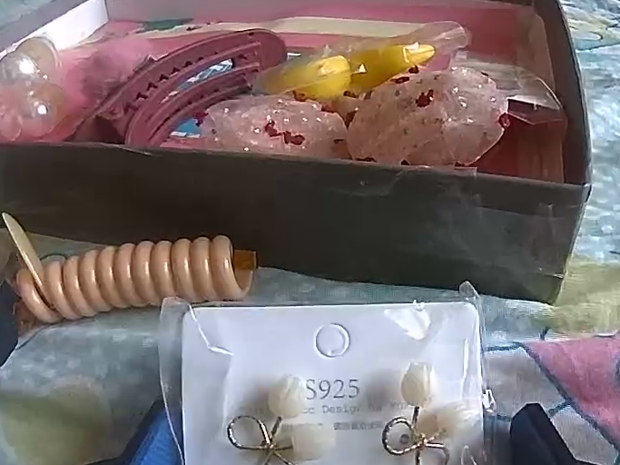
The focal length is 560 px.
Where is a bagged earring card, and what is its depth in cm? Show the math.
Pixel: (329, 391)
Opposite edges: (166, 403), (483, 393)
Size in the image = sqrt((483 - 166)**2 + (403 - 393)**2) = 317 px
Actual size ~ 6.5 cm
Distance = focal length * actual size / size in the image = 560 * 6.5 / 317 = 11.5 cm
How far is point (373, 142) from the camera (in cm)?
14.7
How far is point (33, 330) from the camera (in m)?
0.141
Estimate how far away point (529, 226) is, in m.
0.125
